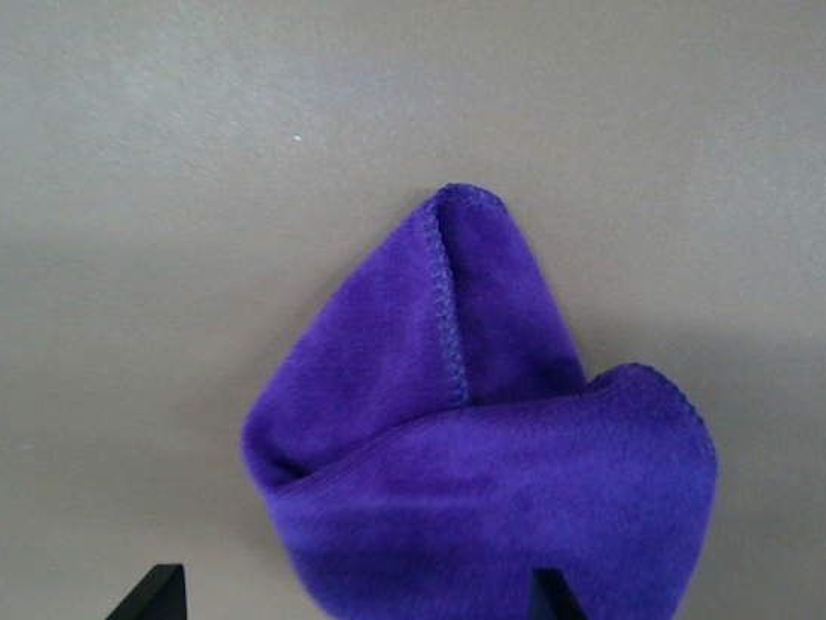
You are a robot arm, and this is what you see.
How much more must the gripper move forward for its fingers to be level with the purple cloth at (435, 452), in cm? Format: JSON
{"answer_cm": 1.6}
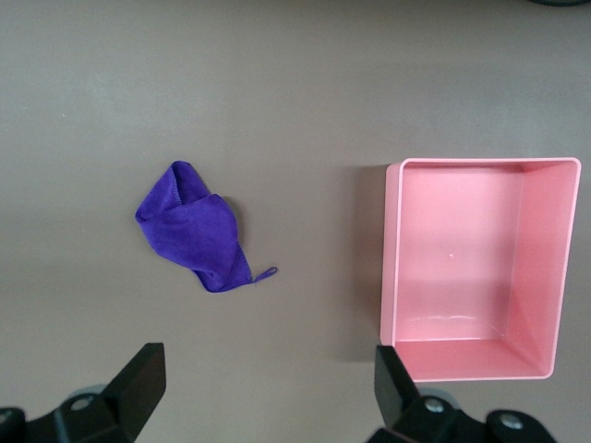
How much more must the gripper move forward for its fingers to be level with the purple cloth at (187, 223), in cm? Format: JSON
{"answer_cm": 37.2}
